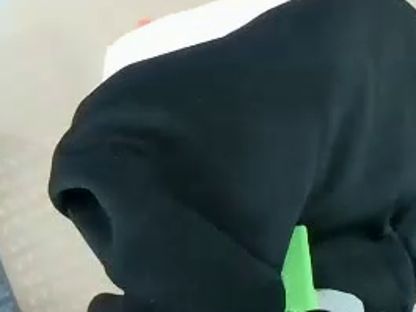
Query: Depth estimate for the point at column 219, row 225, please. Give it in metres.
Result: roughly 0.114 metres
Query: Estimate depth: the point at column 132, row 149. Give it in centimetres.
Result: roughly 11.7 centimetres
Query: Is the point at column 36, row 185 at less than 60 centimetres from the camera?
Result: yes
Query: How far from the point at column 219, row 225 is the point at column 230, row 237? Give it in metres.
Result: roughly 0.003 metres
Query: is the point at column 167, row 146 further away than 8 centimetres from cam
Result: yes
